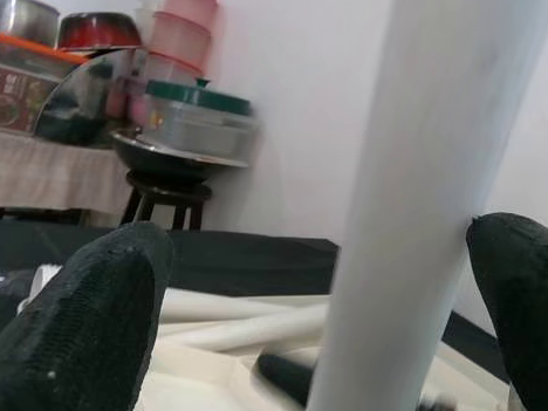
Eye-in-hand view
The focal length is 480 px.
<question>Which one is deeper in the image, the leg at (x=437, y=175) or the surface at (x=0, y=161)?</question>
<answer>surface at (x=0, y=161)</answer>
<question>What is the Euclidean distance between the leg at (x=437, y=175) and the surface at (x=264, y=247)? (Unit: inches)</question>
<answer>30.1</answer>
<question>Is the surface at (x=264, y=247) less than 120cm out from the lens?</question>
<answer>yes</answer>
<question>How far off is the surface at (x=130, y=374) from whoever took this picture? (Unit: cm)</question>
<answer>7.7</answer>
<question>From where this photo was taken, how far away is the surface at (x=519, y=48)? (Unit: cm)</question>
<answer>8.5</answer>
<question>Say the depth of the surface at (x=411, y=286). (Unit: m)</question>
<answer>0.099</answer>
